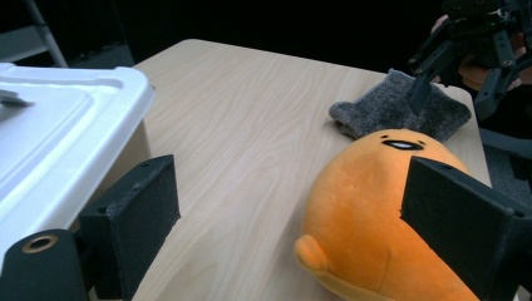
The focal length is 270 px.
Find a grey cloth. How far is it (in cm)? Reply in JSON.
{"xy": [379, 112], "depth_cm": 36.9}
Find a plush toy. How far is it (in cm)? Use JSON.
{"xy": [360, 250], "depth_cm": 16.2}
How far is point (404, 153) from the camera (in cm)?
18.7
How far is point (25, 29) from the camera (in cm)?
160.0
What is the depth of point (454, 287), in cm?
14.7
